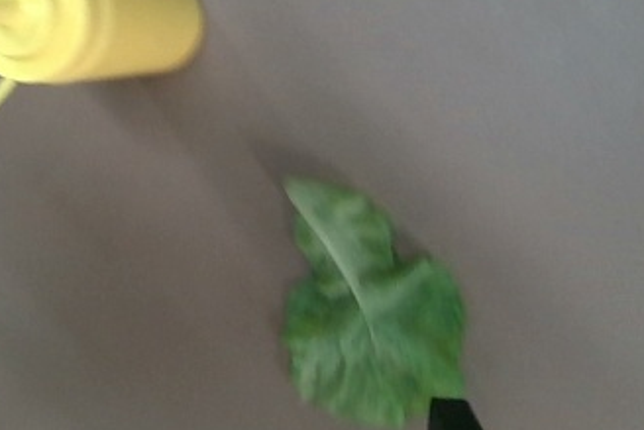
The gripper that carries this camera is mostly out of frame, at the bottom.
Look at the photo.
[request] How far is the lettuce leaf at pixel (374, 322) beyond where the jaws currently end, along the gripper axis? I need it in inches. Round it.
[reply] 11
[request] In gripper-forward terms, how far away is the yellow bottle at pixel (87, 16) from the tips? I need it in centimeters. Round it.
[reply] 17
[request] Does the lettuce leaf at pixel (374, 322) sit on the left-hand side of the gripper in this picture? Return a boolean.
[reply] False
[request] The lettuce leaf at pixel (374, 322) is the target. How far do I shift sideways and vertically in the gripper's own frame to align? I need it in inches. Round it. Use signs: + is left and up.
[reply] [-3, -3]
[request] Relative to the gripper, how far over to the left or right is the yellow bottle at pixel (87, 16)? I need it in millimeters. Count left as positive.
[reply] 61
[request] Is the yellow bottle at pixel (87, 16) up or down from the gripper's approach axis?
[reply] up
